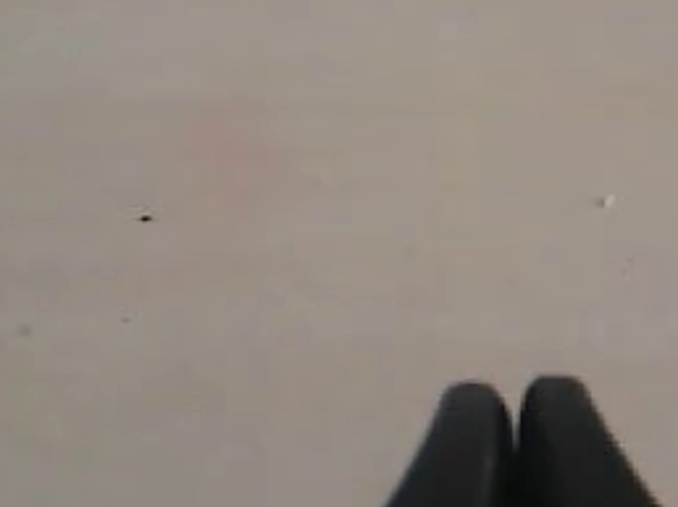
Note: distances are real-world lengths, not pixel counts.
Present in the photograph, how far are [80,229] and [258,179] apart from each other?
2.24 inches

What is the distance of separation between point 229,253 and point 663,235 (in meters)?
0.133

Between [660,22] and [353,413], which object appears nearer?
[353,413]

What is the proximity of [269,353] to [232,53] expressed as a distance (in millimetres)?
166

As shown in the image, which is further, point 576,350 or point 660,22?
point 660,22

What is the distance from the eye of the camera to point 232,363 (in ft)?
1.202

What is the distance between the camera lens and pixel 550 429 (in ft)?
0.351

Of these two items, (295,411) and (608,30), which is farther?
(608,30)

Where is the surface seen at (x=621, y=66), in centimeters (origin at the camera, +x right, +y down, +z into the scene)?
(10.4, -6.8, 46.7)

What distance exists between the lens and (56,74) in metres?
0.494

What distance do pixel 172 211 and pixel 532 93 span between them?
133 mm

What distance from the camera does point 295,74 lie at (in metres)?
0.481

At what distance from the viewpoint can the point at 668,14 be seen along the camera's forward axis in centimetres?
49.4

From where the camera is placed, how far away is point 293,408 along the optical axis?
0.351 m

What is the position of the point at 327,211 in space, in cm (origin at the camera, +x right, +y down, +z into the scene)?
(-0.4, -1.3, 41.5)

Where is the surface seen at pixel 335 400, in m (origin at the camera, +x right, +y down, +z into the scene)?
(-0.001, 0.039, 0.351)

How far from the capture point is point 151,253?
40.7 centimetres

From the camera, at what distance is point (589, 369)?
35.1 cm

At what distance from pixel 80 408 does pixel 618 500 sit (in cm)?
28.0

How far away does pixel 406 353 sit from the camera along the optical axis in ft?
1.190

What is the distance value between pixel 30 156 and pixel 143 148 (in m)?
0.037
